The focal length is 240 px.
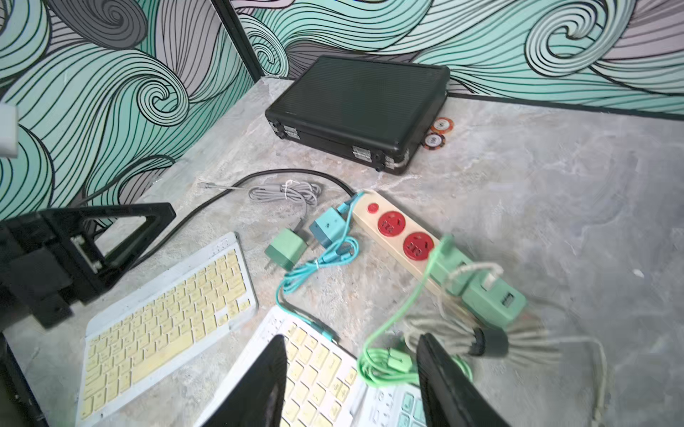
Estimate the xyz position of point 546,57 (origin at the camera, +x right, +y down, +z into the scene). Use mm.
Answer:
(335, -242, 404)

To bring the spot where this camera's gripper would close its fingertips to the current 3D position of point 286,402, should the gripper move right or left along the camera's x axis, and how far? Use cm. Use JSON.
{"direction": "left", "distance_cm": 6.7}

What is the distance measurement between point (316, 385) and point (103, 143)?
1.976 feet

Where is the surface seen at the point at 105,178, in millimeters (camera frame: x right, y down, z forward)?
(-510, -64, 504)

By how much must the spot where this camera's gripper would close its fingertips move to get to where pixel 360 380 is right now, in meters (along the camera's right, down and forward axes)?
(0.013, 0.120, 0.164)

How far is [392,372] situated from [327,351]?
0.08m

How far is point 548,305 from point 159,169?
779 millimetres

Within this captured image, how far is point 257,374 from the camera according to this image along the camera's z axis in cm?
7.3

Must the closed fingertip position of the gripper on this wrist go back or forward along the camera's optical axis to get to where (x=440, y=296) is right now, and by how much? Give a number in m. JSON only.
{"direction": "forward", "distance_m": 0.163}

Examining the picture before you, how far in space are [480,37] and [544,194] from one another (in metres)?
0.29

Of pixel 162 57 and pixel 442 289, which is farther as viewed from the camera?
pixel 162 57

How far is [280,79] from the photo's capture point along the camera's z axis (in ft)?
2.19

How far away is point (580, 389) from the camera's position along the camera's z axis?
0.22 metres

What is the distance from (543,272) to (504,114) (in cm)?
27.6

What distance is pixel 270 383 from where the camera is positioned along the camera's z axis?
79 millimetres

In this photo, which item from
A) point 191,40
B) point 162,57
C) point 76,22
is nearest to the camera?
point 76,22

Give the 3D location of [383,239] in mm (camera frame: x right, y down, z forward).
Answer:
(47, 34, 313)

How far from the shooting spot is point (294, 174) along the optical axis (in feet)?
1.48

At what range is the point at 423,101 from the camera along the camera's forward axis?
39.3 centimetres

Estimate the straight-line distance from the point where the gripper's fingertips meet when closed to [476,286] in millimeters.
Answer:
165

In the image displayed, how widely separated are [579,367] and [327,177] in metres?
0.38

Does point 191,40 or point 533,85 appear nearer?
point 533,85

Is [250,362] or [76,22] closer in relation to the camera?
[250,362]

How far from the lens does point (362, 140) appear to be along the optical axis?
37.2 cm

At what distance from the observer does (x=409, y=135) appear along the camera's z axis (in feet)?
1.20

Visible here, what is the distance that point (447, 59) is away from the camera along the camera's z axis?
477 millimetres

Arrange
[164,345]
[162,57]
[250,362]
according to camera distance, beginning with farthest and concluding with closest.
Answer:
[162,57] → [164,345] → [250,362]
